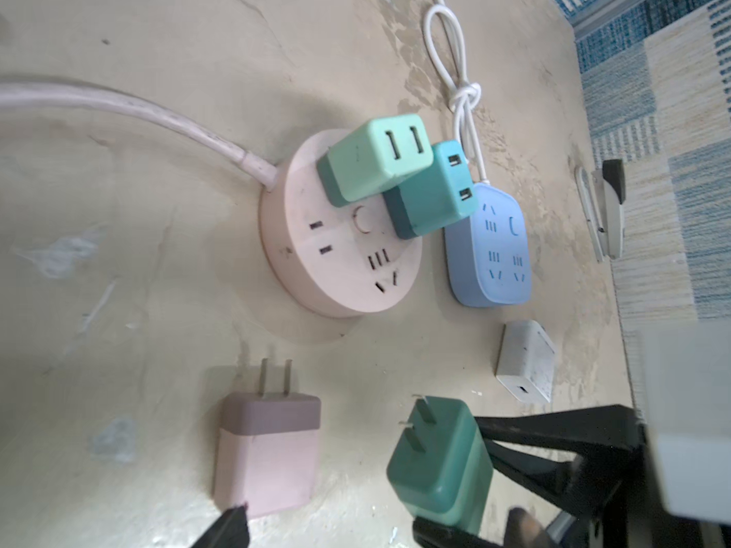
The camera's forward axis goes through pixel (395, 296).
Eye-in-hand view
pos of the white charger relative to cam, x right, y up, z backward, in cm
(13.3, -5.9, -31.1)
